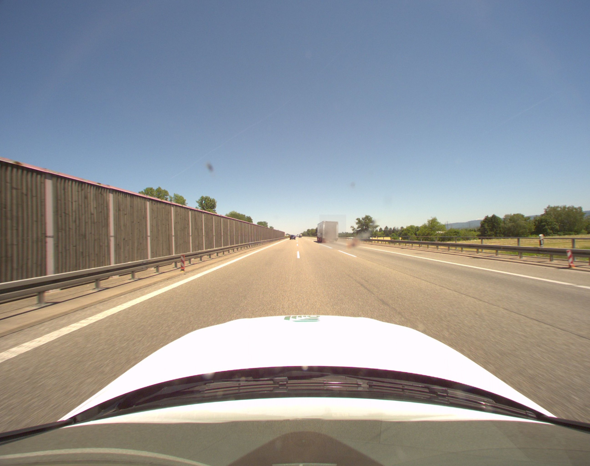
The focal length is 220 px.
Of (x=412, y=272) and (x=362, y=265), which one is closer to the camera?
(x=412, y=272)

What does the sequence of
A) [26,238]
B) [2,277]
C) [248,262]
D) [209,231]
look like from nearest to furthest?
1. [2,277]
2. [26,238]
3. [248,262]
4. [209,231]

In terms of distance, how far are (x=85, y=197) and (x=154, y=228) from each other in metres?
3.53

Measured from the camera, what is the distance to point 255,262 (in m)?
12.5

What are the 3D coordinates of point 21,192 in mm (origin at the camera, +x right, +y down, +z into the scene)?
(-6883, -954, 5482)

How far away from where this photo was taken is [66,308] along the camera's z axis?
177 inches

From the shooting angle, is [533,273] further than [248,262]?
No

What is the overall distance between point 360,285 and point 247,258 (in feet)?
31.8

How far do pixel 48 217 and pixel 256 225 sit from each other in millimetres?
31351

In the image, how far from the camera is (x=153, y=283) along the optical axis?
23.2 feet

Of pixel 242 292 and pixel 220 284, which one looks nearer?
pixel 242 292

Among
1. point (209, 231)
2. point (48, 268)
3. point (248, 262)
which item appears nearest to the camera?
point (48, 268)

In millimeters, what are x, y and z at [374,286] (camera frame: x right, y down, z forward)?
(2109, 1509, 6177)

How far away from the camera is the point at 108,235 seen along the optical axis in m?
7.89

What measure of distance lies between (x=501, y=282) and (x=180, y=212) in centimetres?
1460

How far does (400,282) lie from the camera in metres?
6.69

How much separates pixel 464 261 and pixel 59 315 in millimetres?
14903

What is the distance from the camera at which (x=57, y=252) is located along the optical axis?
6203 mm

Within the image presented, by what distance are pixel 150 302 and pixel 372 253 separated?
15128mm

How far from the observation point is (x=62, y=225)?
637cm

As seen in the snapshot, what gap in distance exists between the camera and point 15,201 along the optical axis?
5.29m

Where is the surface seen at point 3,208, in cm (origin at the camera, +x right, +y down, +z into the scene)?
(-684, -53, 511)

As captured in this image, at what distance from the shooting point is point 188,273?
9123mm
